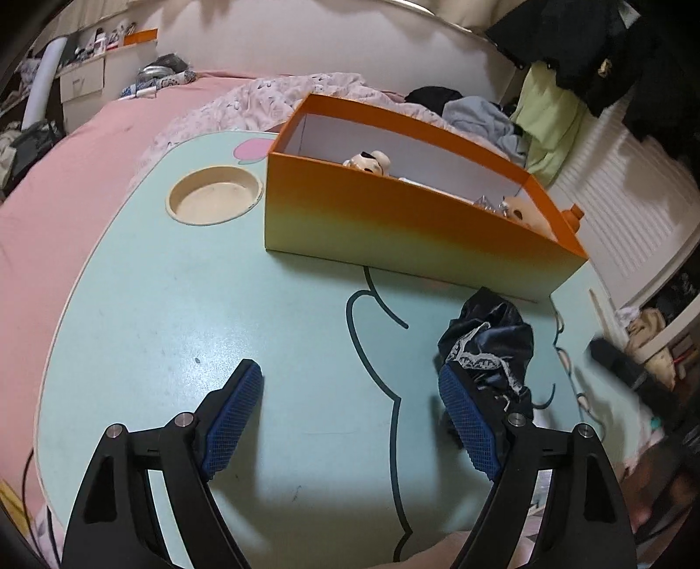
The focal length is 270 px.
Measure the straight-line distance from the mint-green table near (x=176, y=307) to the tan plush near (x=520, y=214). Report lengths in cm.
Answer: 25.8 cm
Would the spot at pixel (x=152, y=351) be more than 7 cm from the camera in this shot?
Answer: yes
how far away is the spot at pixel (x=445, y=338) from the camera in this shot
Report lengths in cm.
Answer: 13.6 cm
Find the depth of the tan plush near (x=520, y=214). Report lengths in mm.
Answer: 186 mm
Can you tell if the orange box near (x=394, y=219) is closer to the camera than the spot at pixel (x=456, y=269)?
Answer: yes
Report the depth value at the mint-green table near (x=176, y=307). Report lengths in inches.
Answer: 5.0 in
